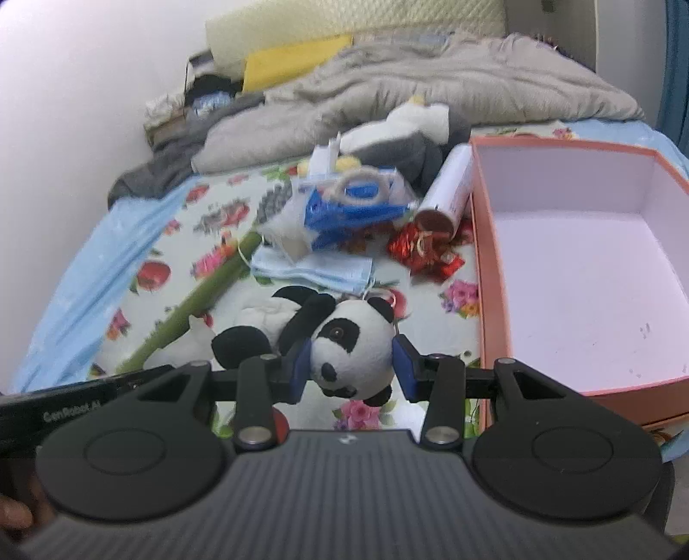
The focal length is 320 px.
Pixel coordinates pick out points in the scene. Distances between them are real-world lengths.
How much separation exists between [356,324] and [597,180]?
436 mm

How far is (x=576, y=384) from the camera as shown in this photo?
0.237 meters

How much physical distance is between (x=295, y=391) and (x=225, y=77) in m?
2.075

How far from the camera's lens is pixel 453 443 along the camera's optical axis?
0.054m

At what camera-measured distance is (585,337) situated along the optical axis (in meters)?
0.265

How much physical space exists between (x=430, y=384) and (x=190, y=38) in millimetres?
2349

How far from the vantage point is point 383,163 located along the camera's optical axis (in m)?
0.420

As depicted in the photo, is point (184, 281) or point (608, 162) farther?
point (184, 281)

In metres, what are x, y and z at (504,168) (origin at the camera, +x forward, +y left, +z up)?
(0.380, -0.207, 0.132)

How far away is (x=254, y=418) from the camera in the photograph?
0.062 meters

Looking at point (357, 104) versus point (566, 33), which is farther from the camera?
point (566, 33)

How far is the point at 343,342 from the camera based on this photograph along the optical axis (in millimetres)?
132

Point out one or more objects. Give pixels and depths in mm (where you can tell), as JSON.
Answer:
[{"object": "white-and-grey plush", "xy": [409, 129], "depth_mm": 469}, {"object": "open pink box", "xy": [487, 276]}, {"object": "plush panda", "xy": [345, 345], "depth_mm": 131}, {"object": "white cylinder", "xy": [448, 185], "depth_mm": 414}]

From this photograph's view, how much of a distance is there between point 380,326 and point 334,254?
299 mm

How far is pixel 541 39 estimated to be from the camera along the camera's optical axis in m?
1.368

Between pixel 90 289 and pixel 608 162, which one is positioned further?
pixel 90 289

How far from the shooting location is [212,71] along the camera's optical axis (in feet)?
5.467

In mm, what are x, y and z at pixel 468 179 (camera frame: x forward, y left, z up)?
(435, -175, 128)
